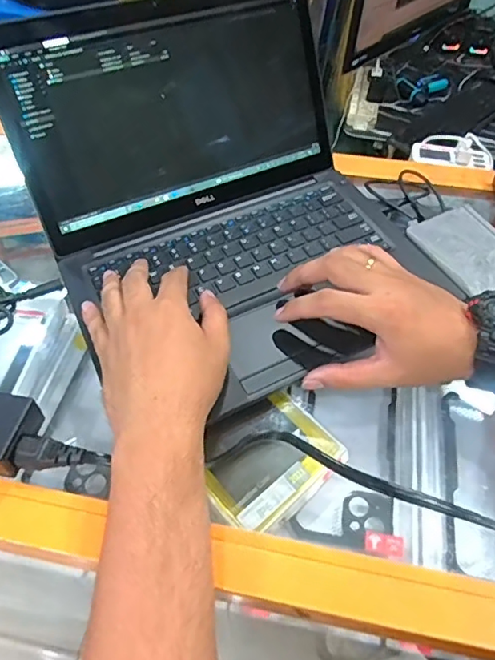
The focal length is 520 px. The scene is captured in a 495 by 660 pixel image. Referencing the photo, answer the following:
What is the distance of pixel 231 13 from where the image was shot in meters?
0.45

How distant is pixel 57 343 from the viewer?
1.683 ft

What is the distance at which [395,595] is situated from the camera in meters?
0.33

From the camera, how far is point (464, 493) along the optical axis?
1.394 ft

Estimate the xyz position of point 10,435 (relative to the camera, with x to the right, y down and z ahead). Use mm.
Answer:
(-158, 67, 369)

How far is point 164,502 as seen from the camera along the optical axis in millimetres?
310

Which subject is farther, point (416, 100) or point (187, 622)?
point (416, 100)

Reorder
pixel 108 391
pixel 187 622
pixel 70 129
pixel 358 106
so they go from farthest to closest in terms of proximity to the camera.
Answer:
1. pixel 358 106
2. pixel 70 129
3. pixel 108 391
4. pixel 187 622

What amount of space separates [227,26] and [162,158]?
13.6cm

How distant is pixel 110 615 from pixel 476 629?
0.21 meters

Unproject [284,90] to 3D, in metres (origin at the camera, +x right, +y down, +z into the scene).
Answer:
(0.038, -0.246, 0.507)

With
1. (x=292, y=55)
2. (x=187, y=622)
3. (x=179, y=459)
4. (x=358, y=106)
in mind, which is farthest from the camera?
(x=358, y=106)

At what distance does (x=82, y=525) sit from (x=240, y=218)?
0.972 feet

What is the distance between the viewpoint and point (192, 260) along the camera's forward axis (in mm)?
476

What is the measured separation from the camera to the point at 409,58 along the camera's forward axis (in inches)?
59.86

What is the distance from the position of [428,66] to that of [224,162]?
129.4 centimetres

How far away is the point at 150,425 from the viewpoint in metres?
0.33

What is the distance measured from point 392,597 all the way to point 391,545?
0.199ft

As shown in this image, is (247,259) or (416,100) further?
(416,100)

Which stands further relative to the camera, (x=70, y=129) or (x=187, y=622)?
(x=70, y=129)

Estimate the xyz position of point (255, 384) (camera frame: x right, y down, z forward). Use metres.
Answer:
(0.007, 0.038, 0.402)

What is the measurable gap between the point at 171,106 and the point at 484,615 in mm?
453

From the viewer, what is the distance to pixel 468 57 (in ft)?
4.96
